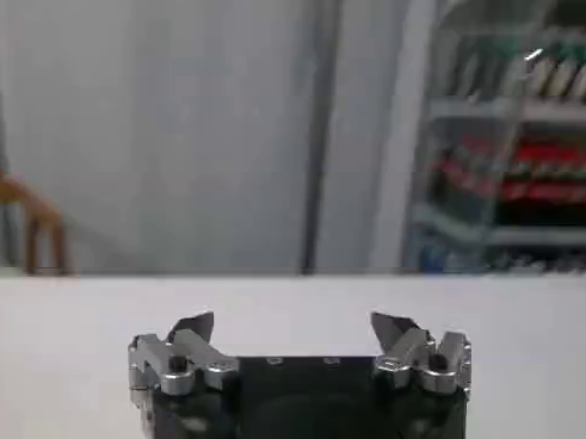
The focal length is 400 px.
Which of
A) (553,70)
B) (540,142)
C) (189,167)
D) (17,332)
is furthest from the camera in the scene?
(189,167)

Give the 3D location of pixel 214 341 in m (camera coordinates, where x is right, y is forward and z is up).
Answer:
(-0.093, 0.454, -0.143)

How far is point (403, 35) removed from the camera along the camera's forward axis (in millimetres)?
1535

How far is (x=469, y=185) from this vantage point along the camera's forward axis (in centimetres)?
115.7

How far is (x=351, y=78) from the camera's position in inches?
61.83

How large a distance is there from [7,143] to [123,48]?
55.2 cm

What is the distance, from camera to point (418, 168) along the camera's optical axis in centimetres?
142.9

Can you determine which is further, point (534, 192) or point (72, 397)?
point (534, 192)

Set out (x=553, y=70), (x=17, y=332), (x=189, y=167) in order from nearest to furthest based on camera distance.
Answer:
(x=17, y=332), (x=553, y=70), (x=189, y=167)

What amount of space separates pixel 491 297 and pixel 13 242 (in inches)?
65.24

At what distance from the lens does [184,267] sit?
1686mm

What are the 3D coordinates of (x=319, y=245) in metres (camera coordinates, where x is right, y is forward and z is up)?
(0.114, 1.776, -0.115)

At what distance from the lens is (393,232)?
161.8cm

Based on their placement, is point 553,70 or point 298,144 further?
point 298,144

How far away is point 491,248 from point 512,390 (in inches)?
41.83

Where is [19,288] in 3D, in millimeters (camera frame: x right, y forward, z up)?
(-375, 516, -94)

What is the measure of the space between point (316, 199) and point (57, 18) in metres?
1.155

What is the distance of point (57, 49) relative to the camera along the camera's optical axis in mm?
1331

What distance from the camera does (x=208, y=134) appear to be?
1532 mm

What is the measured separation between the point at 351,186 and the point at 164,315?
1317mm

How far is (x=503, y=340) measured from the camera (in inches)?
20.48

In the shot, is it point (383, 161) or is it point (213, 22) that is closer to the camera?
point (213, 22)

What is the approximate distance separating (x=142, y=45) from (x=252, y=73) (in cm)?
40.5
